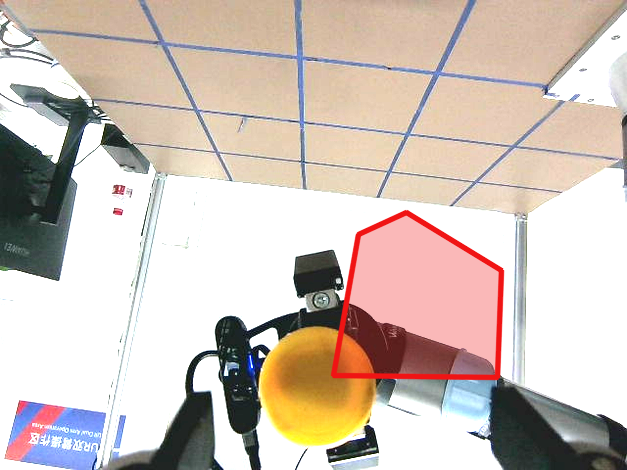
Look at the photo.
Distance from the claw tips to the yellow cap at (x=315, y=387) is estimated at 8cm.
